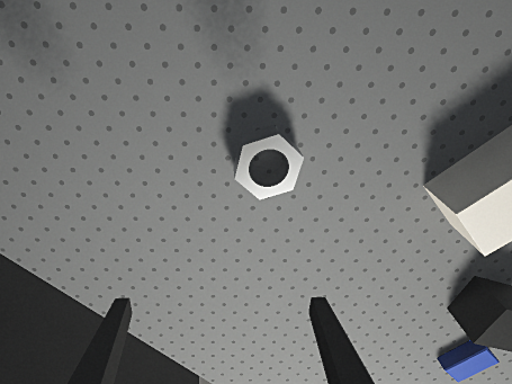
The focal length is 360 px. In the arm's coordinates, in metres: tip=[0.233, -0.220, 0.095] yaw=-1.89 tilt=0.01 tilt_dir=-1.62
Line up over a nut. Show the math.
Nut: at (271, 179)
Spot straight below the gripper: (218, 213)
Offset right in the picture ≈ 0.029 m
Offset up in the picture ≈ 0.026 m
Picture right, in the arm's axes = (cos(yaw), sin(yaw)) = (cos(-1.89), sin(-1.89)) = (-0.314, -0.949)
Picture up, in the arm's axes = (-sin(yaw), cos(yaw)) = (0.949, -0.314)
Move = offset right × picture right + offset up × picture up = 0.029 × (-0.314, -0.949) + 0.026 × (0.949, -0.314) = (0.016, -0.036) m
New position = tip + move = (0.233, -0.220) + (0.016, -0.036) = (0.249, -0.256) m
Length of the move = √(0.016² + (-0.036)²) = 0.039 m
Already lined up (within 0.02 m)? 0.039 ≥ 0.02, so no
